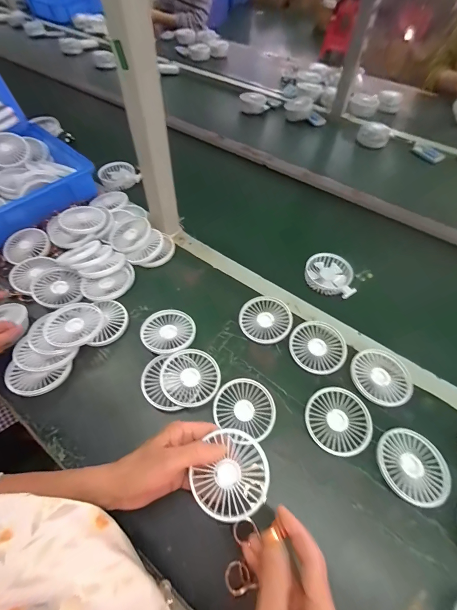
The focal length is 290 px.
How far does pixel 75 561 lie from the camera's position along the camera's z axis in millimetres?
218

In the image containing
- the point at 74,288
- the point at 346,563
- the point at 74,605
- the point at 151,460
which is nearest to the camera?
the point at 74,605

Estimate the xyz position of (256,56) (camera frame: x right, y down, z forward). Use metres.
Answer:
(0.136, -1.215, 1.403)

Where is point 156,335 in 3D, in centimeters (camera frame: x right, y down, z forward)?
(-11.9, 5.0, 47.5)

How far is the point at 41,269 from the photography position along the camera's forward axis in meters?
0.543

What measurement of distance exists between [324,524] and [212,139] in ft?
3.137

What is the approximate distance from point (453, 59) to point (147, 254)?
1.375m

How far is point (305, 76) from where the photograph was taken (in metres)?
1.130

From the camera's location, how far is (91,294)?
20.19 inches

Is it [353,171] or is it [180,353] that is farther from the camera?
[353,171]

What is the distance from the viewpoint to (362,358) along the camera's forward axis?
458 millimetres

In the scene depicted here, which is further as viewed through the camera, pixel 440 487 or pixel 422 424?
pixel 422 424

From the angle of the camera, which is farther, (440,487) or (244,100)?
(244,100)

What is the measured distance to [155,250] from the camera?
0.554 metres

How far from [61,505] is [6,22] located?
7.278 feet

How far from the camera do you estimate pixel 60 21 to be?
1.445 m

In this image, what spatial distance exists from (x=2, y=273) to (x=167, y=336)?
0.360 meters

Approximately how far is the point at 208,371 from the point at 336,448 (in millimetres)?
208

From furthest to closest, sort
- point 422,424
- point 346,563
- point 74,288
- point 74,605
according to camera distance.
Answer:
point 74,288 → point 422,424 → point 346,563 → point 74,605

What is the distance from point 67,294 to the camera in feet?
1.724

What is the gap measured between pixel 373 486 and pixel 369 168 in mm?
902

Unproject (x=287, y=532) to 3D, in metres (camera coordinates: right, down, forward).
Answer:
(0.054, 0.206, 0.260)

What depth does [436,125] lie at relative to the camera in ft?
3.227
